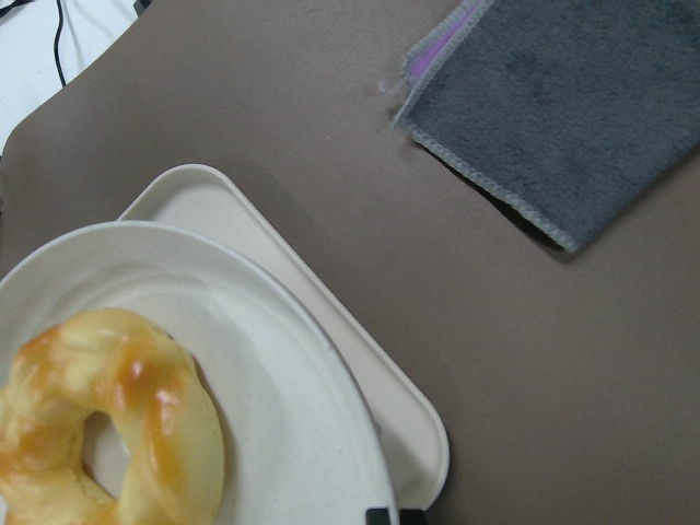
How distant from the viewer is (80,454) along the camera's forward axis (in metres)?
0.218

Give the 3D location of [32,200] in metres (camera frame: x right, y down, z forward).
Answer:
(-0.204, -0.039, 0.323)

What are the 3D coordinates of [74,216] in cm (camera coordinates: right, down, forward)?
(-17.1, -2.8, 31.3)

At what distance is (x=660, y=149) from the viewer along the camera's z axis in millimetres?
224

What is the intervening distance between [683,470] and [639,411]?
29 mm

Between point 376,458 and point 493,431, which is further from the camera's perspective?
point 493,431

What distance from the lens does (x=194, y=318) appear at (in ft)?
0.668

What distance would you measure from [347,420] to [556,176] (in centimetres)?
14.9

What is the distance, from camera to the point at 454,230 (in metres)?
0.253

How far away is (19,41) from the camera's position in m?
0.478

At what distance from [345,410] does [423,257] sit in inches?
4.27

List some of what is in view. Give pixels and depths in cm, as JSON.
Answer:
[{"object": "donut", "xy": [164, 438], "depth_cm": 18.1}, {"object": "round off-white plate", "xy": [273, 360], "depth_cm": 18.8}, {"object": "cream tray", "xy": [208, 203], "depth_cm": 28.7}, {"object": "grey cloth", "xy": [548, 108], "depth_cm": 23.7}]

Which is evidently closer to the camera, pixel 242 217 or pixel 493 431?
pixel 493 431

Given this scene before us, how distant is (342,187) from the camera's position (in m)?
0.270

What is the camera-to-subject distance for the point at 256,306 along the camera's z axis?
0.616 feet

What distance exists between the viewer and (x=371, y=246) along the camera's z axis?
0.263 metres

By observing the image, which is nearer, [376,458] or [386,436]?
[376,458]

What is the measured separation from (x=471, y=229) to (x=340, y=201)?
0.070 metres
